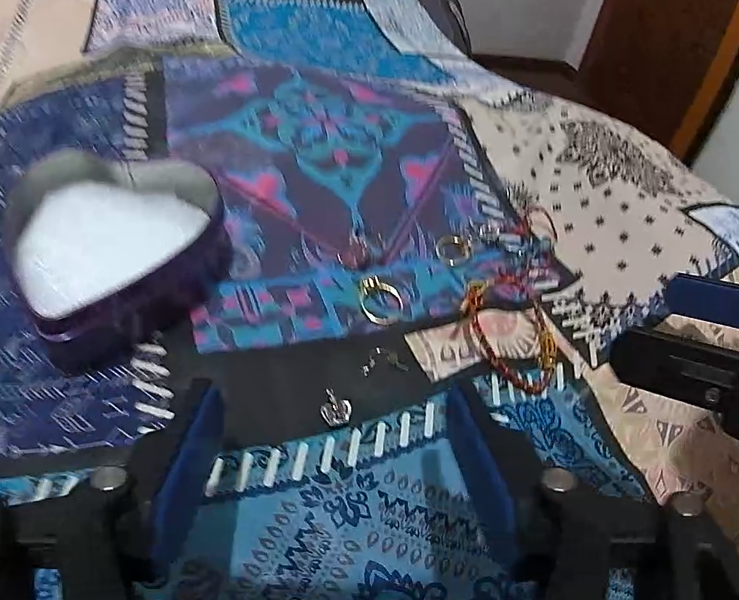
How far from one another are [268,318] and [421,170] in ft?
0.44

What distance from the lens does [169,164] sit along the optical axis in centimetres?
18.8

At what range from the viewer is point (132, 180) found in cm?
18.8

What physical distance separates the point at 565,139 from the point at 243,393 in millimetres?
283

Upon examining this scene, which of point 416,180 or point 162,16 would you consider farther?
point 162,16

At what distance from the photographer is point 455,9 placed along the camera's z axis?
4.406ft

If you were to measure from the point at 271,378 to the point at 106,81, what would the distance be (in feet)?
0.74

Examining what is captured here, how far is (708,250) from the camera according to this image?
214 mm

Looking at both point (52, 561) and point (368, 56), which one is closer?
point (52, 561)

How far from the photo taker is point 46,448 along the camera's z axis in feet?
0.40

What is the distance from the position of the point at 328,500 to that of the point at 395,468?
26 mm

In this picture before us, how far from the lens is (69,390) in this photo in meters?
0.14

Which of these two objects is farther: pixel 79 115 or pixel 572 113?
pixel 572 113

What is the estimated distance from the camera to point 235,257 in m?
0.21

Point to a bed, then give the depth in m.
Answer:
[303,538], 0.131 m

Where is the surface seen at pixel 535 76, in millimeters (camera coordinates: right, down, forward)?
(789, -1018, 1867)

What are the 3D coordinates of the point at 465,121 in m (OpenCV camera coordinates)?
(0.068, -0.122, 0.297)

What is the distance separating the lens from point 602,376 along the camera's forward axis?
19.6cm
